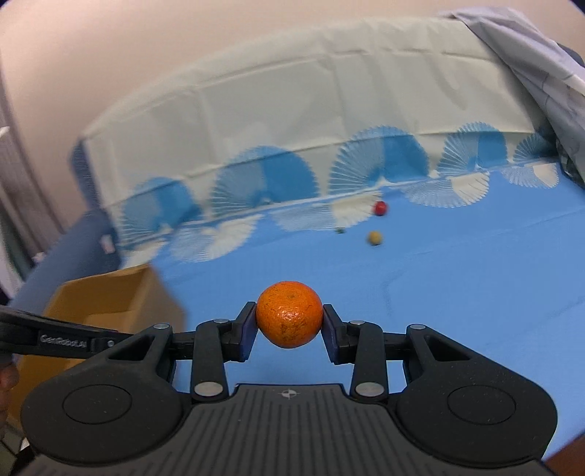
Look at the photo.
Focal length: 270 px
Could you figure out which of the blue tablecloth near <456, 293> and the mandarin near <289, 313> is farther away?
the blue tablecloth
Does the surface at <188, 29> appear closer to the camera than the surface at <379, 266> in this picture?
no
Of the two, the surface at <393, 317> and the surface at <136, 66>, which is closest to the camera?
the surface at <393, 317>
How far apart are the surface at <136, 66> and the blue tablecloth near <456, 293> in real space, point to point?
99.8 cm
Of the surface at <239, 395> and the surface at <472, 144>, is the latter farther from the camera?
yes
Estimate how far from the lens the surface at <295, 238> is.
57.9 cm
